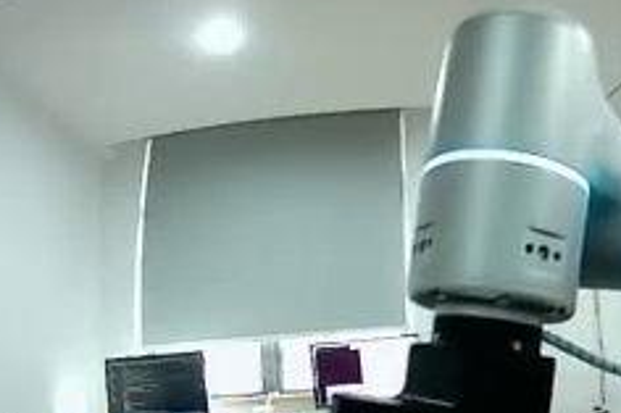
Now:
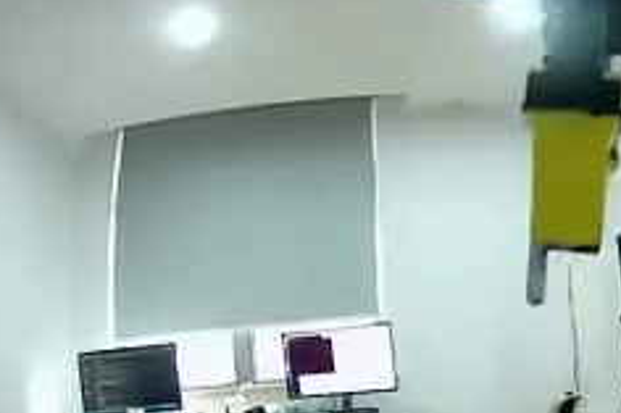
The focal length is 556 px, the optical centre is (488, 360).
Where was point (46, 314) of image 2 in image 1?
[72, 319]
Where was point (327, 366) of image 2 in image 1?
[355, 377]
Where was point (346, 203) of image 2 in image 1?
[374, 214]
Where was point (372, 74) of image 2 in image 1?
[400, 86]
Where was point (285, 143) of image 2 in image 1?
[314, 154]
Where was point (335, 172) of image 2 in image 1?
[364, 183]
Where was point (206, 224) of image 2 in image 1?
[235, 234]
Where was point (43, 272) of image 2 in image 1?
[70, 278]
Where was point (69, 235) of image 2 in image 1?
[97, 242]
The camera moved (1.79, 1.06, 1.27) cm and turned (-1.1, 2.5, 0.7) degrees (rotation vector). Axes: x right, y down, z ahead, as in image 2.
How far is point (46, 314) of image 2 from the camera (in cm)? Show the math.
Same point in image 1: (72, 319)
Lens distortion: too large to triangulate
Estimated depth ≈ 221.0 cm
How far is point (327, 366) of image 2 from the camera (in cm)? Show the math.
Same point in image 1: (355, 377)
Lens distortion: small
With the camera's turn undone = (355, 377) rotated by (1.1, -2.5, -0.7) degrees = (329, 368)
Parallax in x = 329 - 327 = 2 px, too small to triangulate
Estimated depth ≈ 245.3 cm
